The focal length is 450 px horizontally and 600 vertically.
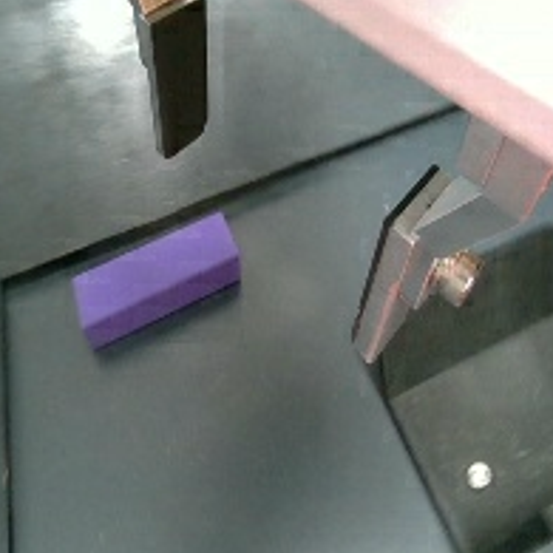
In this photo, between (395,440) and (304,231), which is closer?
(395,440)

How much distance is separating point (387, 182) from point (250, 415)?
172mm

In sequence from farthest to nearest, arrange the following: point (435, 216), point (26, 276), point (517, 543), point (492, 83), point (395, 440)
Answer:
point (26, 276)
point (395, 440)
point (517, 543)
point (435, 216)
point (492, 83)

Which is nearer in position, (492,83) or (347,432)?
(492,83)

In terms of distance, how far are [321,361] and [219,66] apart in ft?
0.552

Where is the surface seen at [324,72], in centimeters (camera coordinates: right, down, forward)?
(3.5, -11.2, 33.6)

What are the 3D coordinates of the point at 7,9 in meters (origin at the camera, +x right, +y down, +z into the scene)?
(-0.169, -0.126, 0.270)

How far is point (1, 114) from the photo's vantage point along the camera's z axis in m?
0.271

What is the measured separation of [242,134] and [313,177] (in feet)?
0.194

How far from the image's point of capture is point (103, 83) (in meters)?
0.289

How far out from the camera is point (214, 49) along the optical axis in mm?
310

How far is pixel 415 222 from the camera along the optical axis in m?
0.119

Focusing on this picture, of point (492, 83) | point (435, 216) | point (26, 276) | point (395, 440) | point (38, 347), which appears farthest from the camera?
point (26, 276)

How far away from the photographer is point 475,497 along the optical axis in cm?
22.2

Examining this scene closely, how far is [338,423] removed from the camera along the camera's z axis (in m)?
0.246

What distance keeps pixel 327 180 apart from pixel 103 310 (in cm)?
17.7

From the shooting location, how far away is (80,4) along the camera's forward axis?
0.928 feet

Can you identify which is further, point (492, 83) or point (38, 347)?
point (38, 347)

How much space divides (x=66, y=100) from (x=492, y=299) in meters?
0.276

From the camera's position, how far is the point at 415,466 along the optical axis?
23.6 cm

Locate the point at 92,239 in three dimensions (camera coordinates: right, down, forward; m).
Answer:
(-0.124, -0.019, 0.291)

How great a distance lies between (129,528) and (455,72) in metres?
0.214

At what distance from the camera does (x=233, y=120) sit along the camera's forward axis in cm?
31.7
